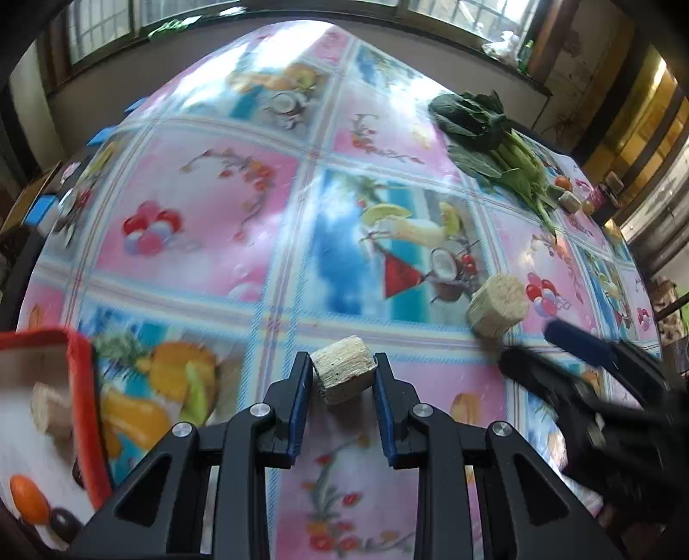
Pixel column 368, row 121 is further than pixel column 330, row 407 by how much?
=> ~4.3 inches.
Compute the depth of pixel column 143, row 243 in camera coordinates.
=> ~5.3 inches.
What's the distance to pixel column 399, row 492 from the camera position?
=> ~4.0 inches.
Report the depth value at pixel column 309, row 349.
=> ~5.2 inches.
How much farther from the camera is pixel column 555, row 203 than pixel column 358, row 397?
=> ~5.1 inches.
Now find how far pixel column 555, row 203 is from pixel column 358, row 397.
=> ~13.7 inches.
